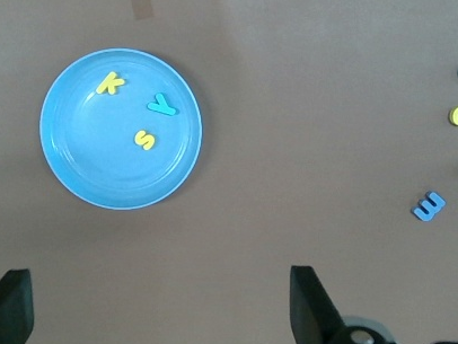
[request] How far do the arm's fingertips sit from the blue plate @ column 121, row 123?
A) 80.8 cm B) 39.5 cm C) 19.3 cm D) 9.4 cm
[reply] B
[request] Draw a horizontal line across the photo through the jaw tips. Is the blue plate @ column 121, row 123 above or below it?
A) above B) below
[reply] A
